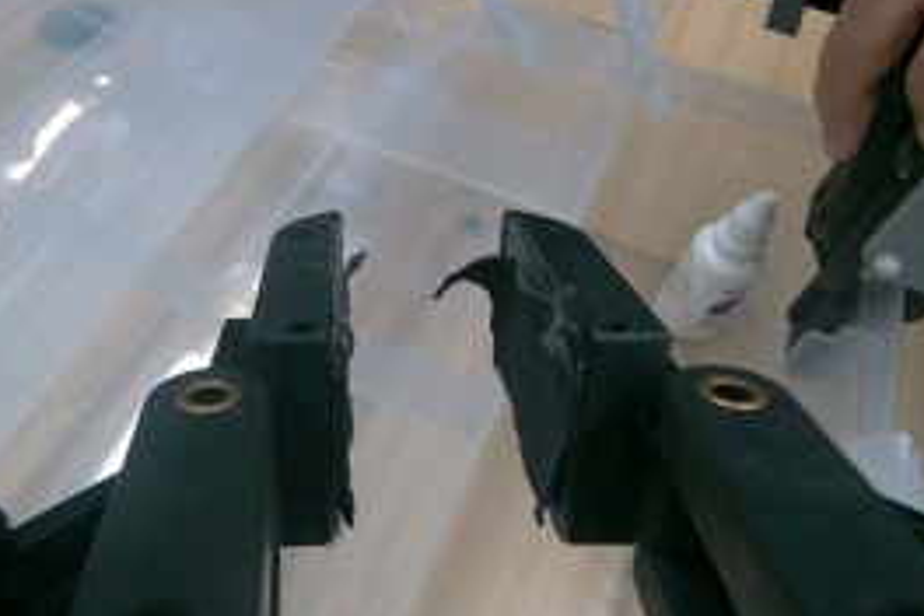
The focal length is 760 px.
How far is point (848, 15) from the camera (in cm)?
21.4
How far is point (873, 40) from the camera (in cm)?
20.7
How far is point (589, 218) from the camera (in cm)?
39.3
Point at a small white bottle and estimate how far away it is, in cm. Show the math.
Pixel: (719, 264)
Opposite edges: (690, 242), (751, 283)
Span in the image = sqrt((751 - 690)**2 + (283 - 242)**2) = 73 px
Physical span ~ 2.9 cm
Distance from the camera = focal length * physical span / span in the image = 760 * 2.9 / 73 = 30.2 cm
